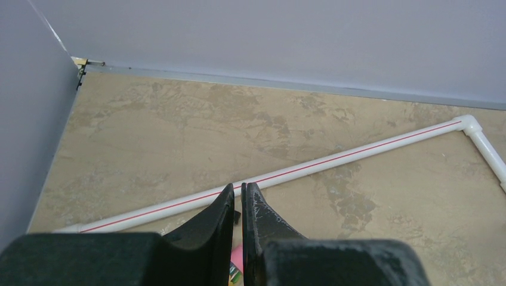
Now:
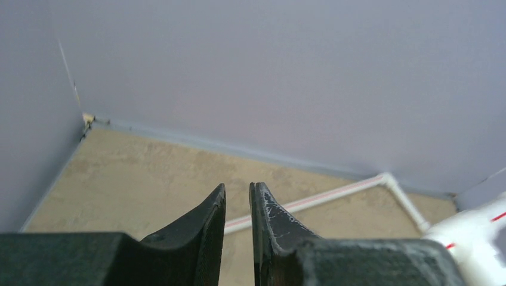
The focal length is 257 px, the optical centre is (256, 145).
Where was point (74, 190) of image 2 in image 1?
[82, 147]
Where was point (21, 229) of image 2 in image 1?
[40, 193]
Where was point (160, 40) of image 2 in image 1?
out of view
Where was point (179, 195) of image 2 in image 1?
[196, 139]
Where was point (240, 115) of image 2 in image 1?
[255, 32]
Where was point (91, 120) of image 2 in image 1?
[84, 64]
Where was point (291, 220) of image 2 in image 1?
on the gripper
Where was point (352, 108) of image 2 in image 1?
[407, 0]
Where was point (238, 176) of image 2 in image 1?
[261, 110]
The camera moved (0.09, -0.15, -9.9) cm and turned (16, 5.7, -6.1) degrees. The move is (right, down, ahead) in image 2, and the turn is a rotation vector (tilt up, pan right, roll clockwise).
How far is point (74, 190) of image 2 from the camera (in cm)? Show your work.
Same point in image 1: (82, 147)
Lens distortion: small
Without the rotation = (82, 147) rotated by (-16, -5.7, 6.1) degrees = (32, 201)
Parallax in x = 32 − 74 = -42 px
Pixels from centre = 32 − 256 = -224 px
Depth = (focal length × move right − pixels from centre × move ahead) / parallax = (257 × 0.09 − (-224) × (-9.9)) / (-42) = (23.13 − 2217.6) / (-42) = -2194.47 / (-42) = 52.2 cm
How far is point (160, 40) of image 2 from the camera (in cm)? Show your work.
Same point in image 1: out of view, so can't triangulate
Depth ≈ 49.9 cm
